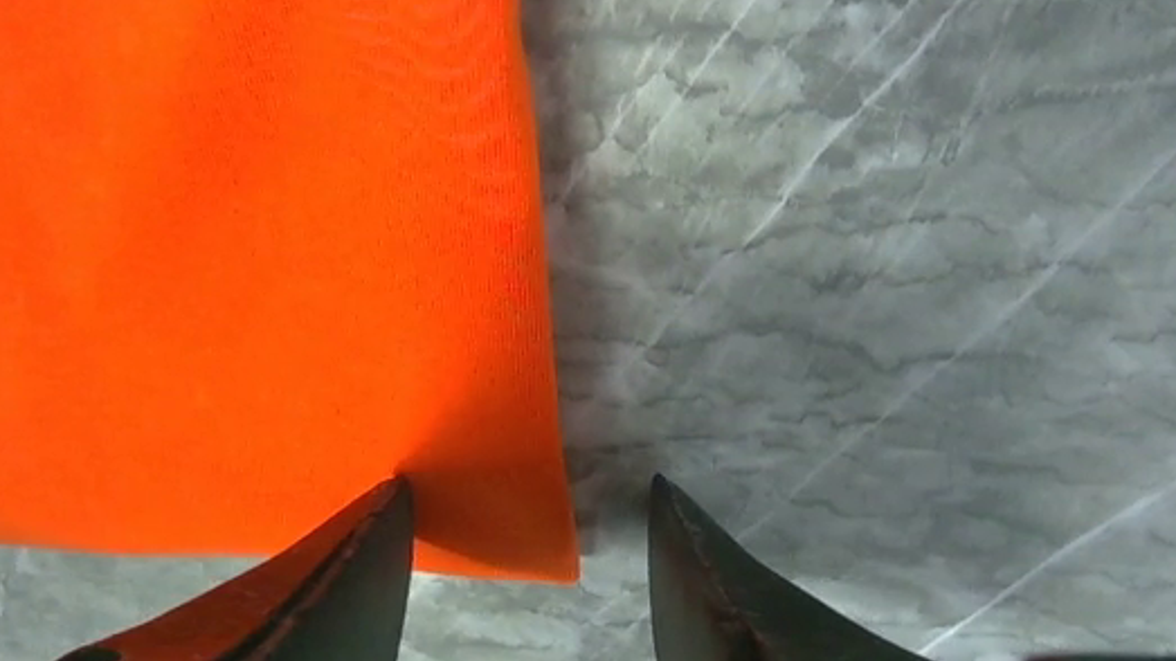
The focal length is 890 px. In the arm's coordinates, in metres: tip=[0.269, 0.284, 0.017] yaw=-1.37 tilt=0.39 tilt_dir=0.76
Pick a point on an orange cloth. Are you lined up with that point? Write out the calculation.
Orange cloth: pixel (183, 230)
Spot straight below the gripper: (527, 504)
Gap right in the picture ≈ -0.050 m
Gap up in the picture ≈ 0.047 m
Picture right, in the arm's axes = (cos(yaw), sin(yaw)) = (cos(-1.37), sin(-1.37)) = (0.199, -0.980)
Picture up, in the arm's axes = (-sin(yaw), cos(yaw)) = (0.980, 0.199)
Move = gap right × picture right + gap up × picture up = -0.050 × (0.199, -0.980) + 0.047 × (0.980, 0.199) = (0.036, 0.058) m
Target = tip + move = (0.269, 0.284) + (0.036, 0.058) = (0.305, 0.342) m
Length of the move = √(0.036² + 0.058²) = 0.068 m
Lined up (within 0.02 m)? 0.068 ≥ 0.02, so no
